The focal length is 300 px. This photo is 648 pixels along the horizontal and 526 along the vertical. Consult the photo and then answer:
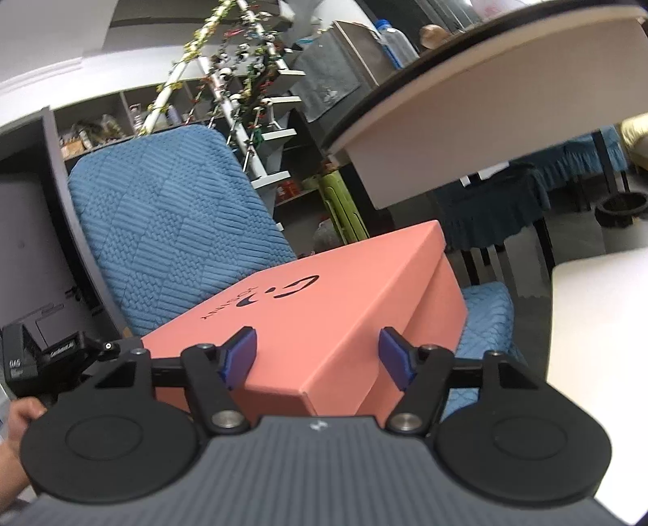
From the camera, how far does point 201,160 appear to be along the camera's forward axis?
0.552 metres

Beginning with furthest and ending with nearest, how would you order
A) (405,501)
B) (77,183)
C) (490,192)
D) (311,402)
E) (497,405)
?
(490,192) → (77,183) → (311,402) → (497,405) → (405,501)

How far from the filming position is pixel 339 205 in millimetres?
1796

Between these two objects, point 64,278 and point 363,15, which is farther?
point 363,15

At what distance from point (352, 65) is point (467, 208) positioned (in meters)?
1.216

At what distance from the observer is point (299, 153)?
2.412 m

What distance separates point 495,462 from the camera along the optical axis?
3.9cm

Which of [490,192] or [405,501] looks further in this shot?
[490,192]

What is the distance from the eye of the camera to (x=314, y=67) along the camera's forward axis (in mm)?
1747

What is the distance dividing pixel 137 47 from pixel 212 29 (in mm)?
941

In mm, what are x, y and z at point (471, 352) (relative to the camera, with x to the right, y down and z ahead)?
(165, 96, 283)

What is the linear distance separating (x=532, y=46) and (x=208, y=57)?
151.4cm

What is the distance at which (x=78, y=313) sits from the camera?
5.373 ft

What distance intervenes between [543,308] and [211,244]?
115.8cm

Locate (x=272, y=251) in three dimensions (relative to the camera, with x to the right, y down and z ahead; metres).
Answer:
(-0.085, -0.023, 0.589)

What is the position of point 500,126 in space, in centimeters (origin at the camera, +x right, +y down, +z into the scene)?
(29.0, -21.4, 37.6)

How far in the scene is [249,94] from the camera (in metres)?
1.341

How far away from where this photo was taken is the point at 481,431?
48 millimetres

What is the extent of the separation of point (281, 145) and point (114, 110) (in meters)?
1.276

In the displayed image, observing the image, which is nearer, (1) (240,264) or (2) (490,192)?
(1) (240,264)

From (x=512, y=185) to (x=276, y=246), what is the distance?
0.842 metres

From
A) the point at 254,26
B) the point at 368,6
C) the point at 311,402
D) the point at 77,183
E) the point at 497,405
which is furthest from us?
the point at 368,6

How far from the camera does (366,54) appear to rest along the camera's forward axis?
1.604 m
